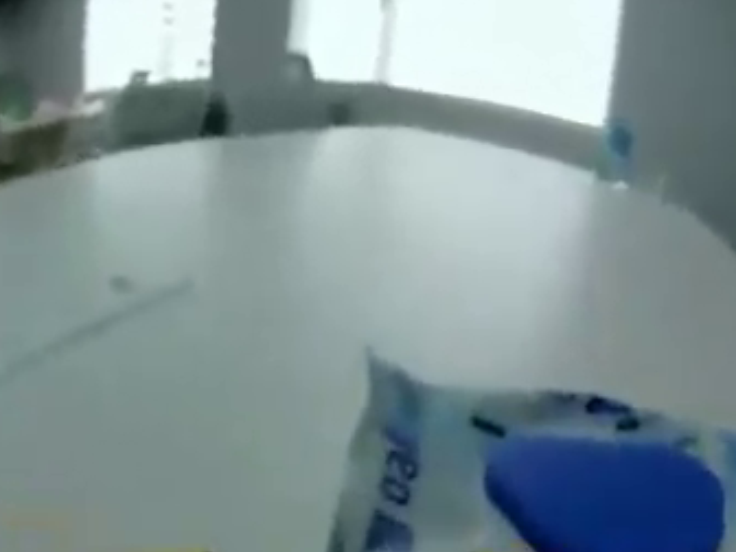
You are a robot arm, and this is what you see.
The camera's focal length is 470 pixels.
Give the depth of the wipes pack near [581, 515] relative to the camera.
126 mm
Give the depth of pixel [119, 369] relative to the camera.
190 mm
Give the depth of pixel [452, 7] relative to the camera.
2013 mm
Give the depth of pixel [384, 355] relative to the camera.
229 mm
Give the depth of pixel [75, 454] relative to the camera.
138 mm
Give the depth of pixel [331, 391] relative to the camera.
196 mm
